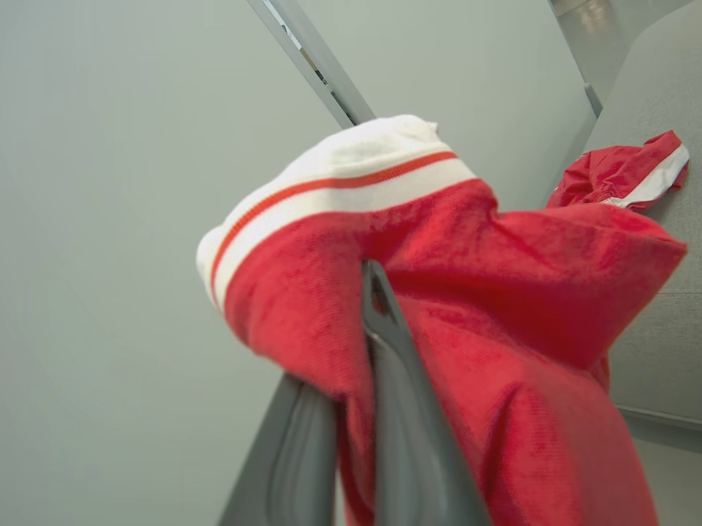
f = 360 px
<question>which is deeper pixel [652, 386] or pixel [697, 319]
Tell me briefly.</question>
<answer>Pixel [652, 386].</answer>
<question>Pixel [102, 223] — depth in centimetres? Tell me briefly.</question>
<answer>Close to 46.8 centimetres.</answer>
<question>Depth-wise, how much farther is pixel [300, 112] than pixel [205, 177] in centimetres? Tell me briefly.</question>
<answer>About 10.0 centimetres further away.</answer>
<question>Which lies at a shorter distance from the camera: pixel [71, 94] or pixel [483, 87]? Tell me briefly.</question>
<answer>It's pixel [71, 94].</answer>
<question>How far would I have to move to get from pixel [300, 112] to pixel [697, 319] in a straight line in centimetres? Tell me briefly.</question>
<answer>Just about 64.7 centimetres.</answer>
